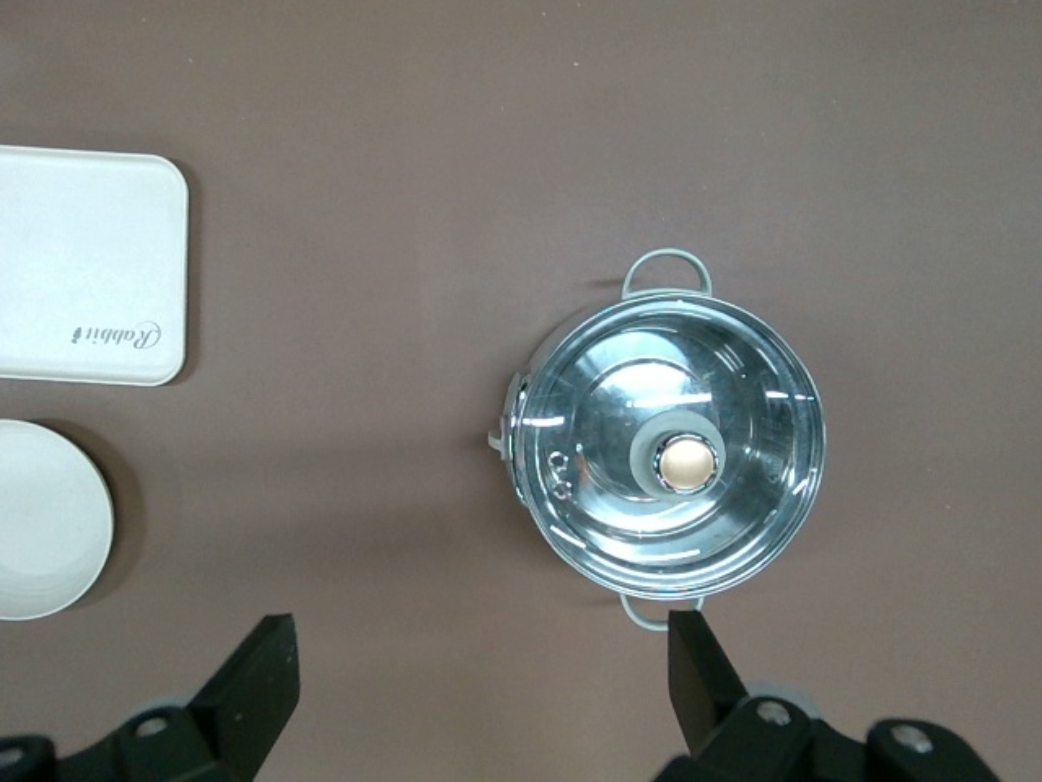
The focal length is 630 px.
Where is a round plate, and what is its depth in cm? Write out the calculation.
Location: (41, 517)
Endpoints: (57, 434), (57, 611)
Size in the image = 611 − 434 = 177 px
True size ≈ 17.7 cm
Depth = focal length × true size / size in the image = 630 × 17.7 / 177 = 63.0 cm
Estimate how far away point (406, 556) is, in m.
0.631
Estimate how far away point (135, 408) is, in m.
0.621
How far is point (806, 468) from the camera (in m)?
0.496
